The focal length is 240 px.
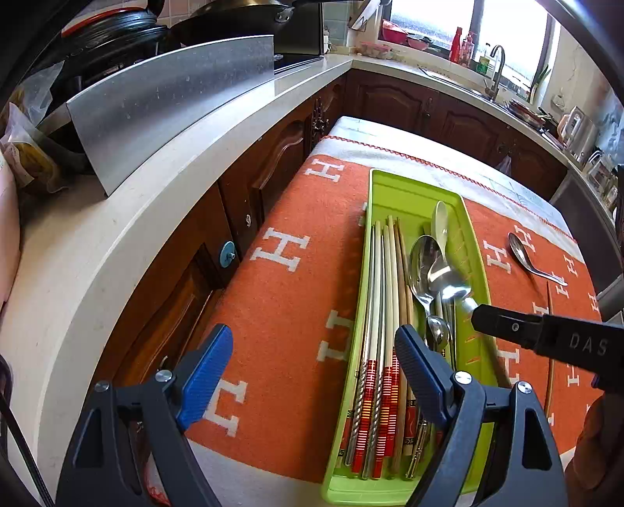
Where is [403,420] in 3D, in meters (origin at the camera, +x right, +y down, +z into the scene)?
(0.068, 0.115, 0.141)

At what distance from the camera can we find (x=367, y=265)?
0.559ft

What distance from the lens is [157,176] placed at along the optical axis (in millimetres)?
146

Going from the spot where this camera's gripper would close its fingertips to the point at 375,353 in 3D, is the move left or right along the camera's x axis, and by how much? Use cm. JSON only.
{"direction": "right", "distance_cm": 5.1}

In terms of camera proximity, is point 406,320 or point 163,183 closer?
point 163,183

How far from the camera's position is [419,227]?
0.852ft

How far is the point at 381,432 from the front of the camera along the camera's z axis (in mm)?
137

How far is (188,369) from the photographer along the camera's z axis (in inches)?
2.95

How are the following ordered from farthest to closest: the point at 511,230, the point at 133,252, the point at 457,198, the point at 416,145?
the point at 416,145 → the point at 511,230 → the point at 457,198 → the point at 133,252

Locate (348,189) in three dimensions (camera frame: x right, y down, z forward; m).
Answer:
(0.048, -0.096, 0.291)

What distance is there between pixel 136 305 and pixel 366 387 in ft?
0.64

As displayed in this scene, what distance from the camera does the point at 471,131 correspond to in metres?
0.69

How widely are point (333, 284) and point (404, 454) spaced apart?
158mm

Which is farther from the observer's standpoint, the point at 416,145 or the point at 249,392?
the point at 416,145

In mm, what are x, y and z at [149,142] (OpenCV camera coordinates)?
(-141, -107, 155)

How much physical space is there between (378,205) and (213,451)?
29.7 cm

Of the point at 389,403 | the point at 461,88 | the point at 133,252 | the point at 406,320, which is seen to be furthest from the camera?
the point at 461,88

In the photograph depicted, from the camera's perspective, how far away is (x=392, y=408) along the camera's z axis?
0.482ft

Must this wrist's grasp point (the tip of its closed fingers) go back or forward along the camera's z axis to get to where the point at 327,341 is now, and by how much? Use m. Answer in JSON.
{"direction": "forward", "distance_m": 0.052}

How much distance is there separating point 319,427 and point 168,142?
27.4 centimetres

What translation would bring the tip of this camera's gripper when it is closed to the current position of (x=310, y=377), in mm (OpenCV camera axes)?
(0, 50, 35)

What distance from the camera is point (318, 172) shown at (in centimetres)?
30.7

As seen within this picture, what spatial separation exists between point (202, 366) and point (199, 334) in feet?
0.74

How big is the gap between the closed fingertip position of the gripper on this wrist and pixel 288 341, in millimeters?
59

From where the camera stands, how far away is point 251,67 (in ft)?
0.82

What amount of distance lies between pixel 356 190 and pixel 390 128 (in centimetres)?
28.5

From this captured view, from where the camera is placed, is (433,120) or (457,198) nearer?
(457,198)
